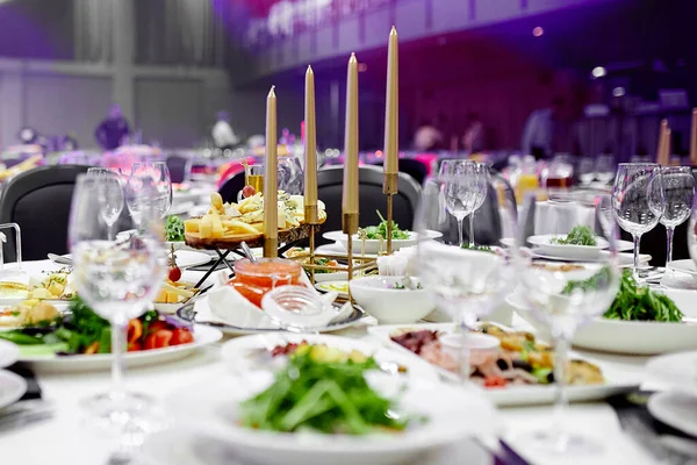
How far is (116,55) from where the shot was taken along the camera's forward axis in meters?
18.8

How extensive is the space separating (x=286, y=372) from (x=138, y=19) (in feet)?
63.0

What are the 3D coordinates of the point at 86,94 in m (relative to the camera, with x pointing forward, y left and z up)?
(18.94, 5.98, 3.14)

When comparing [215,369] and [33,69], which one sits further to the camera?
[33,69]

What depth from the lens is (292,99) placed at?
22281mm

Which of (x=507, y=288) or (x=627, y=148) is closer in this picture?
(x=507, y=288)

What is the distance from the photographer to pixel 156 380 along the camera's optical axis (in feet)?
3.44

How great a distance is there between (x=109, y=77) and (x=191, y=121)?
88.7 inches

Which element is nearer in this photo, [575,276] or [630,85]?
[575,276]

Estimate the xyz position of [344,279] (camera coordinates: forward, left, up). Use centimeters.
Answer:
(168, 1, -10)

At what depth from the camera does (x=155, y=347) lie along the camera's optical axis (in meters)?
1.13

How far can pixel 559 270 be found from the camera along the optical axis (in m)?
0.94

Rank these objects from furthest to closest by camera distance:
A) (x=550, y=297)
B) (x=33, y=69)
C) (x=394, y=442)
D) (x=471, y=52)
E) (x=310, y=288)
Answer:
1. (x=33, y=69)
2. (x=471, y=52)
3. (x=310, y=288)
4. (x=550, y=297)
5. (x=394, y=442)

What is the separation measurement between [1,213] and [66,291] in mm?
1369

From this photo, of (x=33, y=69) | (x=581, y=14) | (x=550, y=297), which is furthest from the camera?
(x=33, y=69)

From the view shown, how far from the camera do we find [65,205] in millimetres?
2969

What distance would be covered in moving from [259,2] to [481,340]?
1941 cm

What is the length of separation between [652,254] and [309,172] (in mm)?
2409

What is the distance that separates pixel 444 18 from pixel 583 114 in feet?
7.40

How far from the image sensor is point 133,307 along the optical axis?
0.89 metres

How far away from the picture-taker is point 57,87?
18.7 metres

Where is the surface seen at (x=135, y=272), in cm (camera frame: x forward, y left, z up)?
(90, 23, -4)

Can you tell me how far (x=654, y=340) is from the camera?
1.16 m
